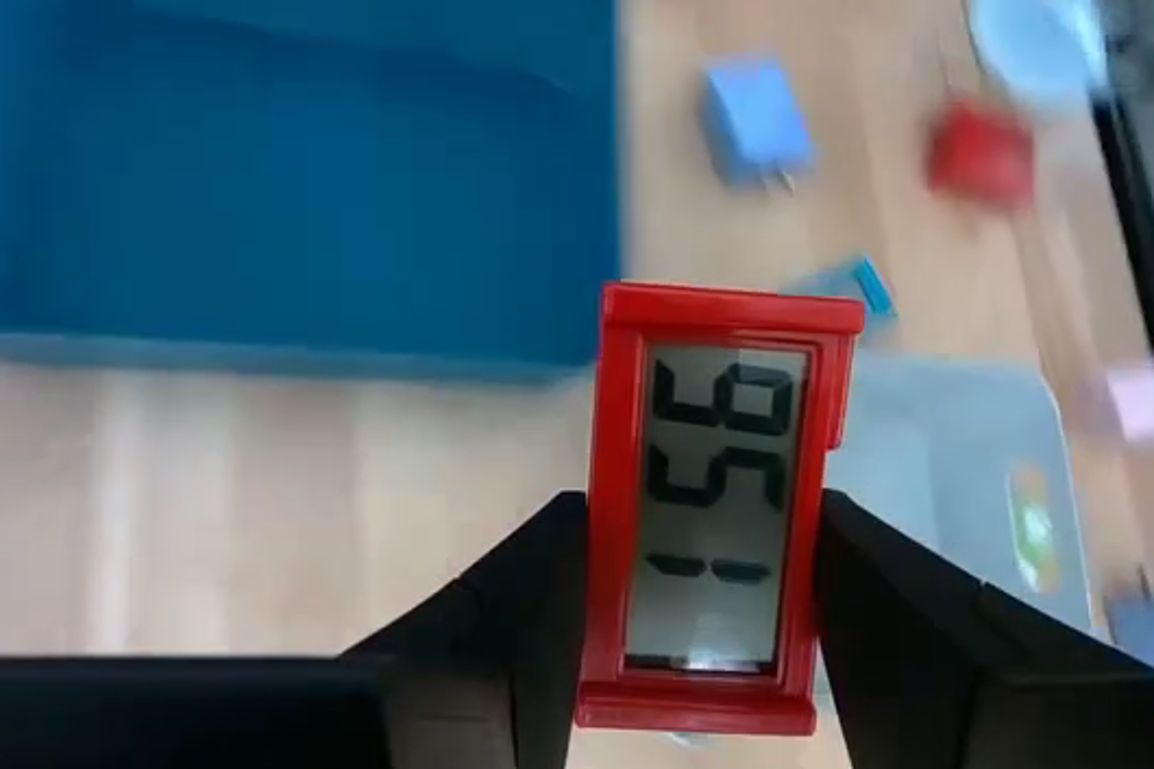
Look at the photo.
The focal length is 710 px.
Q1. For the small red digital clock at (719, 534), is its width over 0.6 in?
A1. yes

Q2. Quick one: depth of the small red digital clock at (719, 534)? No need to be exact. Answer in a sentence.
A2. The distance from the camera to the small red digital clock at (719, 534) comes out to 4 in.

